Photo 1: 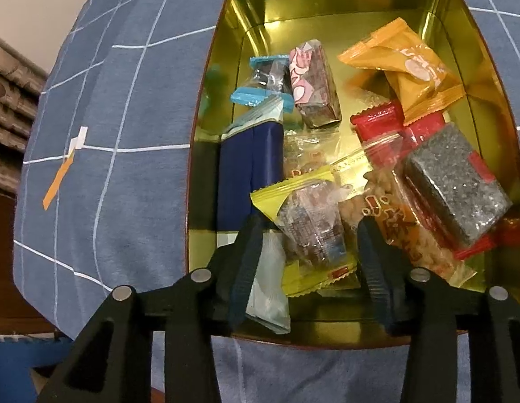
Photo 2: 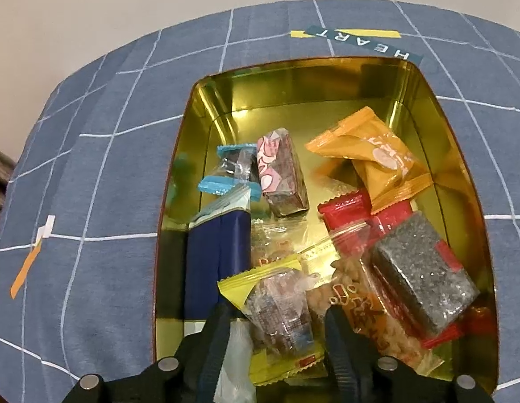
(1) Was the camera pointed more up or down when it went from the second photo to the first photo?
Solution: down
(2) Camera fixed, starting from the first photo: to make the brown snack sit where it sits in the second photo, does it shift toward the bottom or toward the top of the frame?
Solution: toward the bottom
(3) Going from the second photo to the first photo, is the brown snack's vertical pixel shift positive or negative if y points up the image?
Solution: positive
